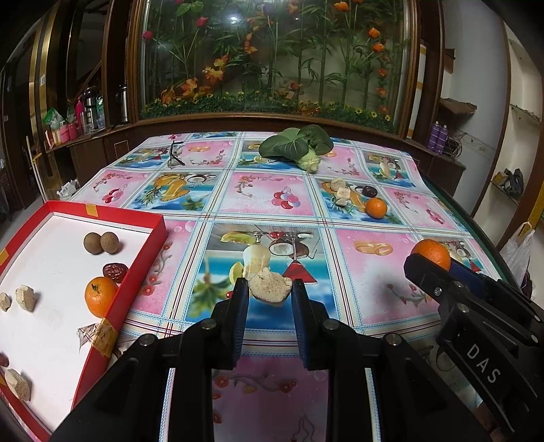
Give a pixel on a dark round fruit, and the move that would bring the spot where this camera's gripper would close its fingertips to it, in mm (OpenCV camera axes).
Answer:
[368,191], offset (160, -98, 179)

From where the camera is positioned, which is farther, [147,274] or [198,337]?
[147,274]

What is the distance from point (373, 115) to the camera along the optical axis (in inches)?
41.07

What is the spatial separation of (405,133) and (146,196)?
1423mm

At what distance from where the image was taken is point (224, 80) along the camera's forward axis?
945mm

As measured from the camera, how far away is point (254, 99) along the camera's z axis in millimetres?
1044

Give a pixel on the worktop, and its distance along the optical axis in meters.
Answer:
(373, 306), 0.158 meters

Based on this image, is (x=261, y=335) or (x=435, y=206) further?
(x=435, y=206)

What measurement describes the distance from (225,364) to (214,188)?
26.7 cm

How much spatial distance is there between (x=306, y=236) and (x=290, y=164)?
8.46 inches

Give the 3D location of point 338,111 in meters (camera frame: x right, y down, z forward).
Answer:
(0.410, -0.708, 1.061)

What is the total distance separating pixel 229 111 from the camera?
1.053 metres

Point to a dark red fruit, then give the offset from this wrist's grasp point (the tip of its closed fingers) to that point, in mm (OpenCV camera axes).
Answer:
[114, 271], offset (-133, 1, 12)

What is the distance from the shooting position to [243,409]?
0.093m

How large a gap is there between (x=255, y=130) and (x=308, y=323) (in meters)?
1.160

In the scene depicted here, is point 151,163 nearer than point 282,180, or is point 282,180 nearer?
point 282,180

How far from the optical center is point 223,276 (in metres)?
0.177

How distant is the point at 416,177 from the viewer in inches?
16.49

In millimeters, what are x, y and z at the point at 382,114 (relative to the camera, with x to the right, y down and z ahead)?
(707, -728, 1028)

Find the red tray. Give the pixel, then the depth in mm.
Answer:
(136, 265), 146 mm

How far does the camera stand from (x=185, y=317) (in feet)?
0.466

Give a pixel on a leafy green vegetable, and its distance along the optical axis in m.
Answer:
(295, 145), 0.355 m
